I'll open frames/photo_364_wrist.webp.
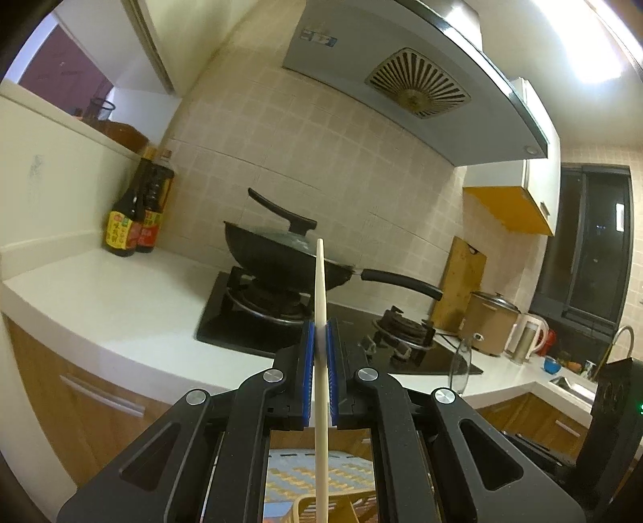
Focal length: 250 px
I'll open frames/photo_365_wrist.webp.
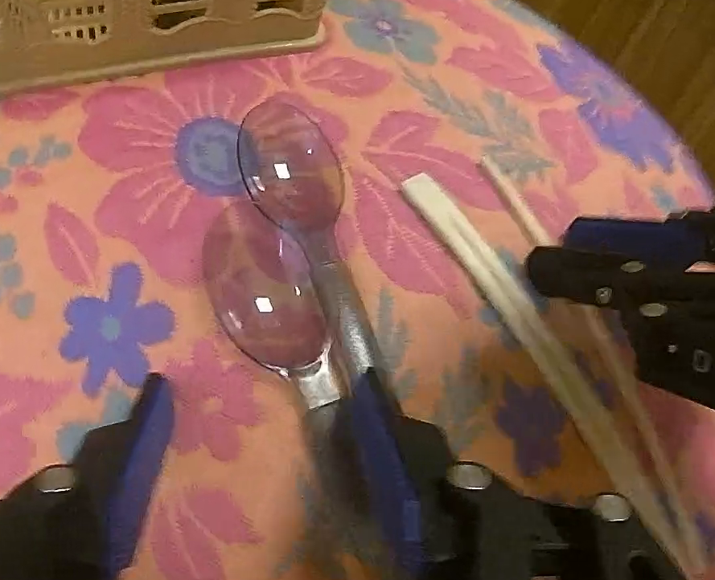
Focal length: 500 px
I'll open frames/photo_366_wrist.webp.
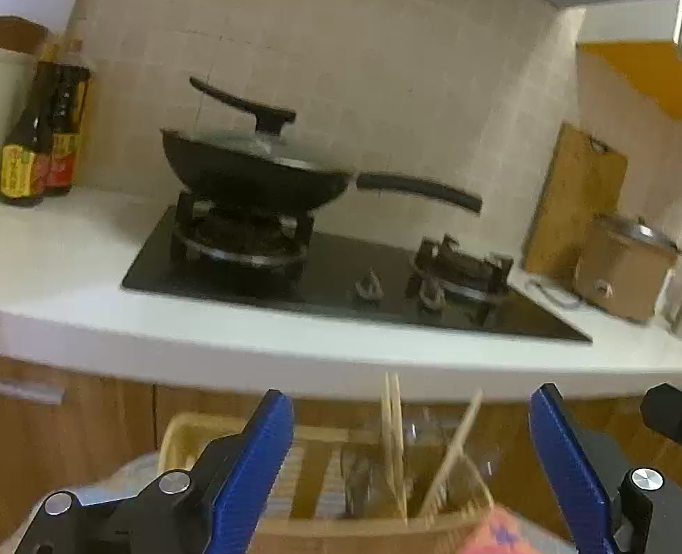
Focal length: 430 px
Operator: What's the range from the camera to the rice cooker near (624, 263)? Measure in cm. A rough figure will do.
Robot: about 89cm
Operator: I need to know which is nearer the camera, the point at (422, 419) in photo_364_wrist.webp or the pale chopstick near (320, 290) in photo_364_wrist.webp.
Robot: the point at (422, 419) in photo_364_wrist.webp
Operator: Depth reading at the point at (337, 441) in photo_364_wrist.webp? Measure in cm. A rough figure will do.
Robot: about 33cm
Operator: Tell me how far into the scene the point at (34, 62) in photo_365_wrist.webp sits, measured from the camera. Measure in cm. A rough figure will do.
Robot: about 15cm
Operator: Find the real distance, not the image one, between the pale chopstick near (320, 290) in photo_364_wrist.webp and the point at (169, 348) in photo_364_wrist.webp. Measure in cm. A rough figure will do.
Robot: about 24cm
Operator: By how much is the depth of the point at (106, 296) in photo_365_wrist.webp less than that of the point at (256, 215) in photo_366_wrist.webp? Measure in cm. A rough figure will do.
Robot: 55cm
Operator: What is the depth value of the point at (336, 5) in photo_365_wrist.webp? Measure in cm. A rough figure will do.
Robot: about 24cm
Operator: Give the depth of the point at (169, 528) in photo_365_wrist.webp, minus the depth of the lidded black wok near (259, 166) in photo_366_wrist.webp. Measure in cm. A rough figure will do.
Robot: -42cm
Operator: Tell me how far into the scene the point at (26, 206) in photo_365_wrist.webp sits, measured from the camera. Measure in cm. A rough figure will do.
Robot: about 13cm
